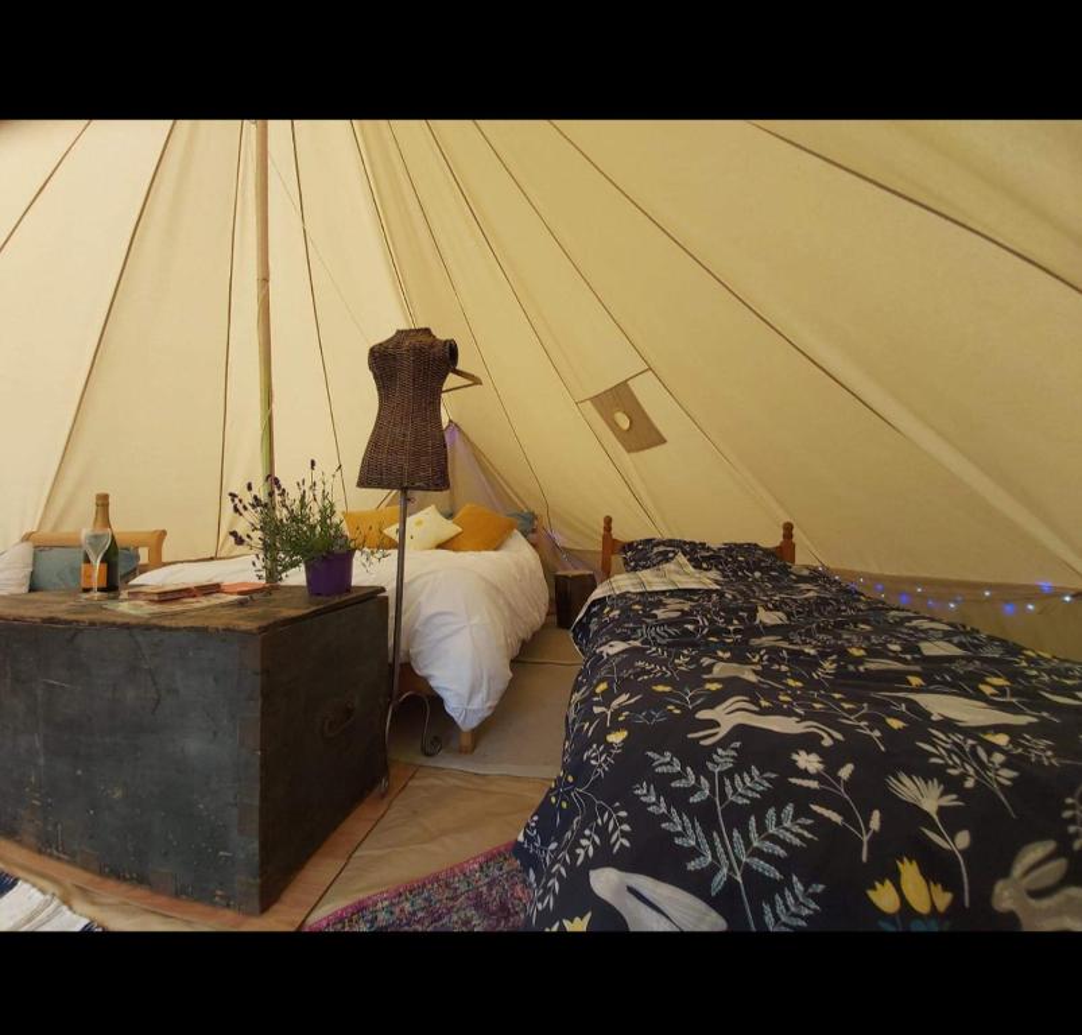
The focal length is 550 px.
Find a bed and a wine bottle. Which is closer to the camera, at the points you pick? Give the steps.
Bed: at (435, 616), depth ≈ 205.8 cm
Wine bottle: at (107, 558), depth ≈ 171.2 cm
Comparison: 171.2 < 205.8
Closer to the camera: wine bottle
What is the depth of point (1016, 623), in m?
2.317
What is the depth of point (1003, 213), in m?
1.461
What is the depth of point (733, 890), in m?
0.921
